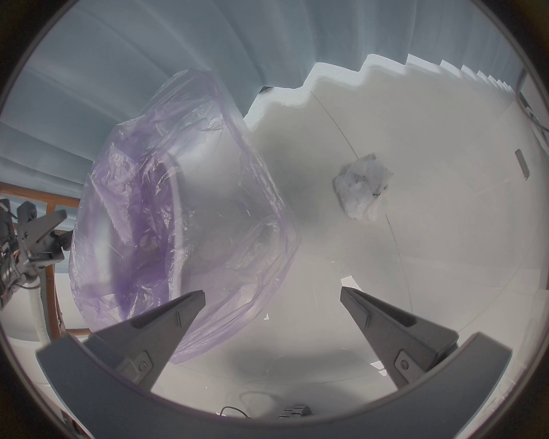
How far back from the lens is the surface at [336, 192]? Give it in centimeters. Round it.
29 centimeters

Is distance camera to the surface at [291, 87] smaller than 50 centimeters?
yes

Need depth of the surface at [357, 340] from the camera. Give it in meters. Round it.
0.22 meters

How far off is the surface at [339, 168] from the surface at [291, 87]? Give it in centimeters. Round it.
27 centimeters

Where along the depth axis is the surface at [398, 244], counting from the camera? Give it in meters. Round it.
0.24 meters

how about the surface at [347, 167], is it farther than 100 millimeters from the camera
yes

